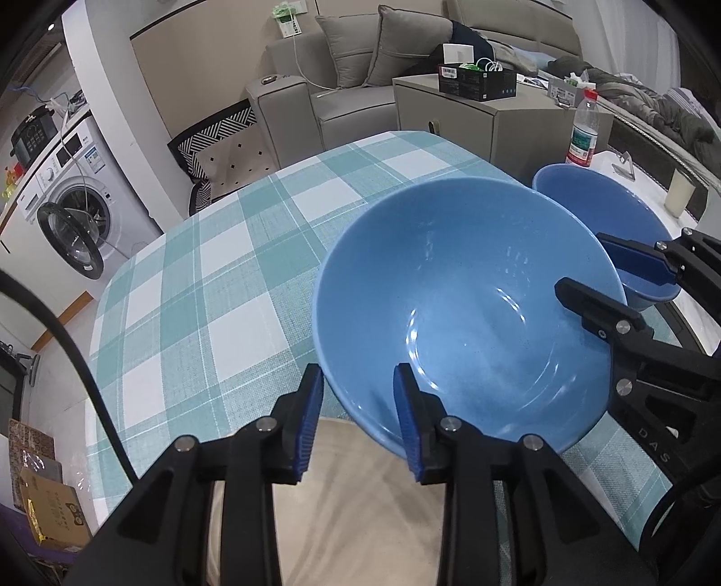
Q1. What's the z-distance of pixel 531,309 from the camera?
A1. Maybe 6.5 in.

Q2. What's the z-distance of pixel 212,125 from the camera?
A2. Maybe 47.6 in.

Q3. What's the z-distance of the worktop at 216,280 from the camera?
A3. Maybe 11.8 in.

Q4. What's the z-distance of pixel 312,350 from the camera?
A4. Maybe 9.0 in.

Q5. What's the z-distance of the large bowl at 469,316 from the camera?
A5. Maybe 7.3 in.

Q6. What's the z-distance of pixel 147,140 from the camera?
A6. Maybe 32.5 in.

